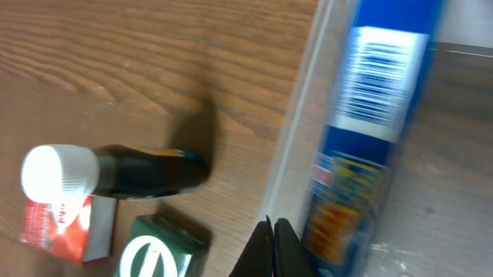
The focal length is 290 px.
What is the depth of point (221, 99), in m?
0.235
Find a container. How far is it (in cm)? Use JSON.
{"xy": [463, 244], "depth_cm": 16.5}
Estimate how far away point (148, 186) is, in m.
0.180
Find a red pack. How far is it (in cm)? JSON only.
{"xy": [67, 226], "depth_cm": 24.7}
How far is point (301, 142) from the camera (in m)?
0.207
